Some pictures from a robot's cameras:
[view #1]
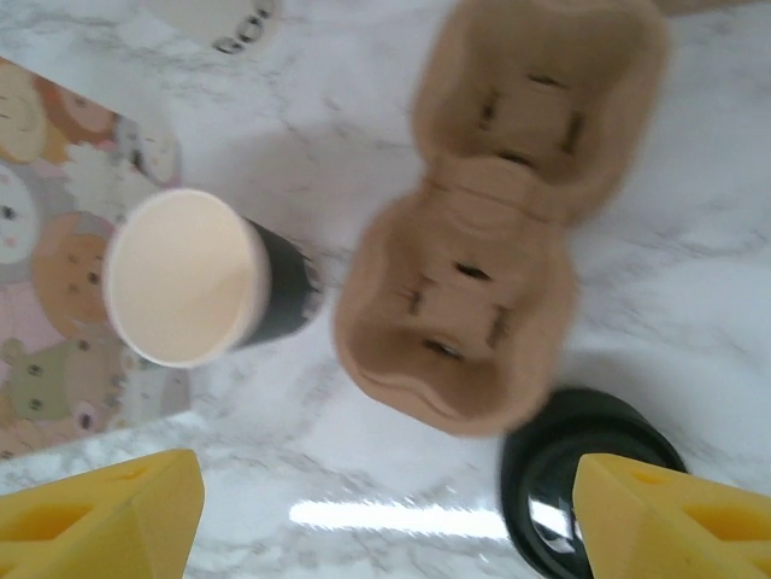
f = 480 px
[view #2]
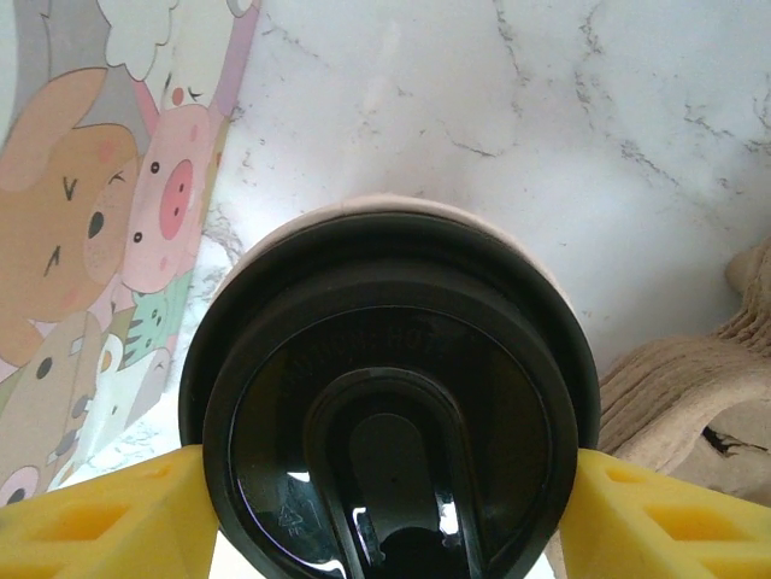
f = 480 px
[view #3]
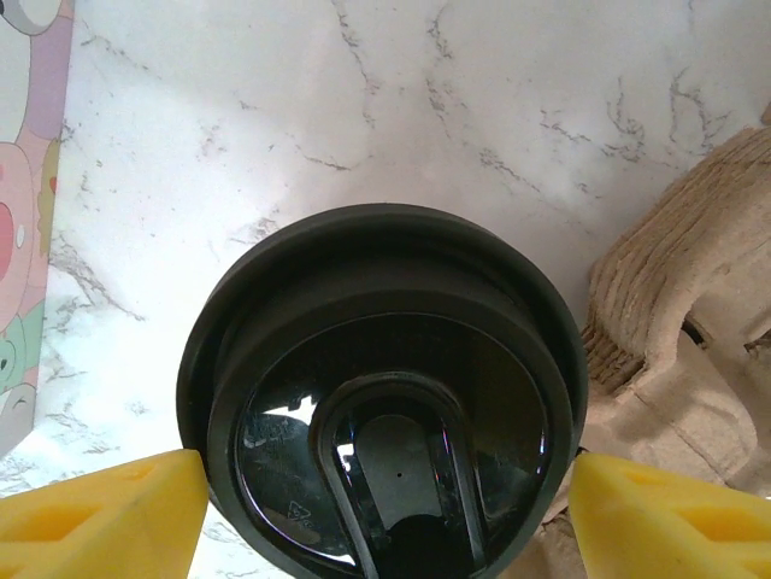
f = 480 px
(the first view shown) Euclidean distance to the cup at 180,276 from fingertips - 8 inches.
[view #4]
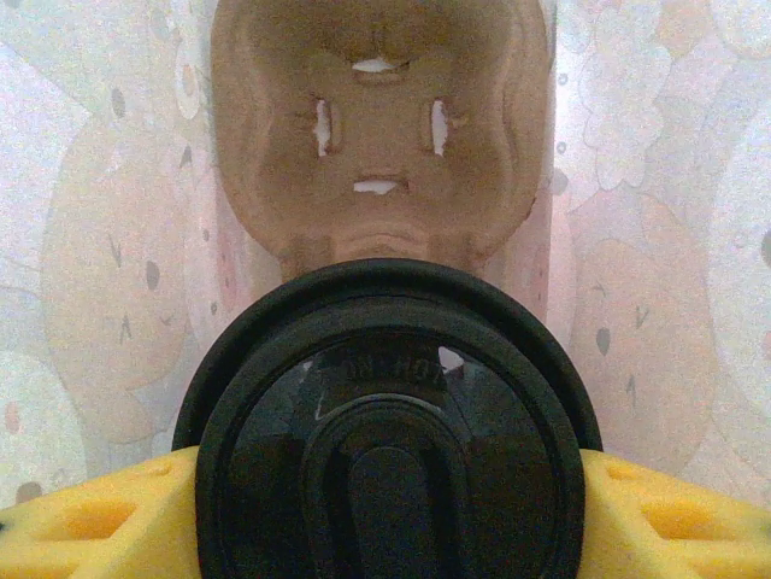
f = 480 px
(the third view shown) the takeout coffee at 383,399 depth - 3 inches.
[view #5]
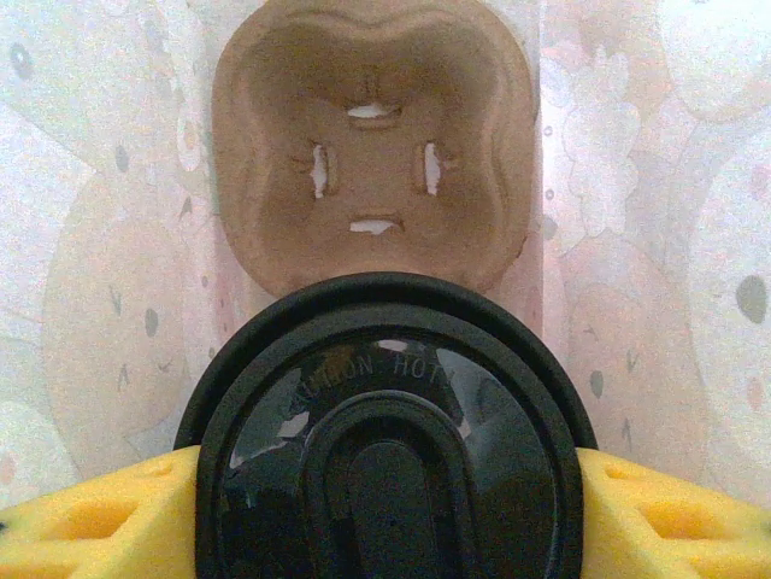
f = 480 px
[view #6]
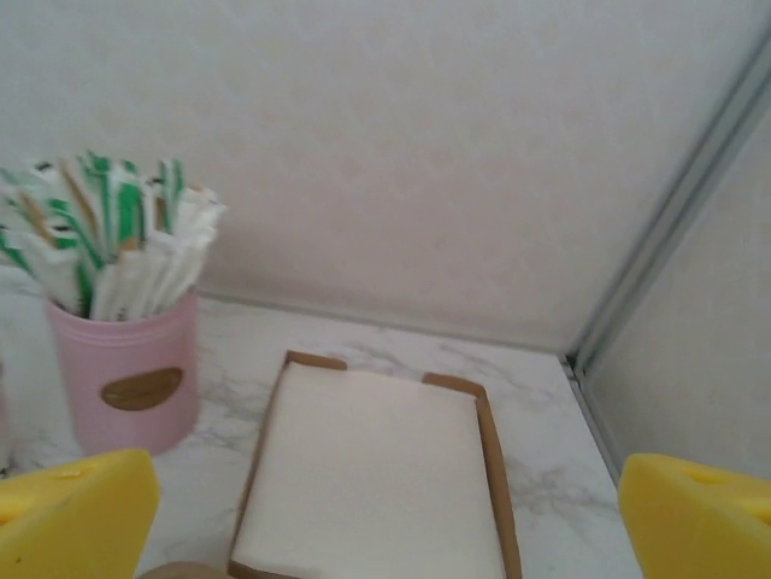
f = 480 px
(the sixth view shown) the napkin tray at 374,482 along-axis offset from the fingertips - 8 inches.
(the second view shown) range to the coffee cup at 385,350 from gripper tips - 1 inch.
